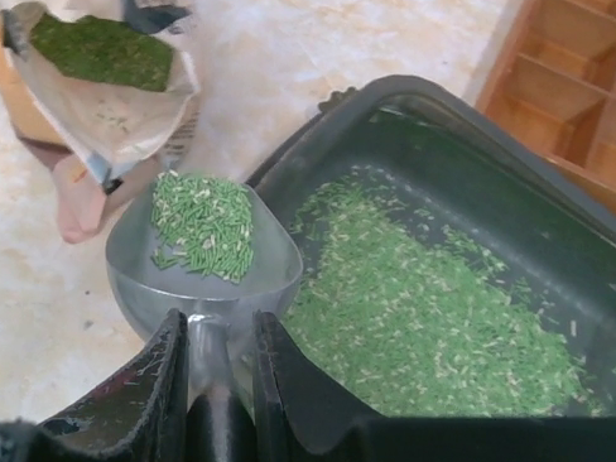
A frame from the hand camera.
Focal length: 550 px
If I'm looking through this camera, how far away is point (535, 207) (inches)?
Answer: 15.8 inches
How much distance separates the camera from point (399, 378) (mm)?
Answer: 390 millimeters
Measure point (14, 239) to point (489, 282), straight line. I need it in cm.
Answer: 36.5 centimeters
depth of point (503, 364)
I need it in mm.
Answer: 411 millimeters
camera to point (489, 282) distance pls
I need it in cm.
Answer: 43.8 centimeters
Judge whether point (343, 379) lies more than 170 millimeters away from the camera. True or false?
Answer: true
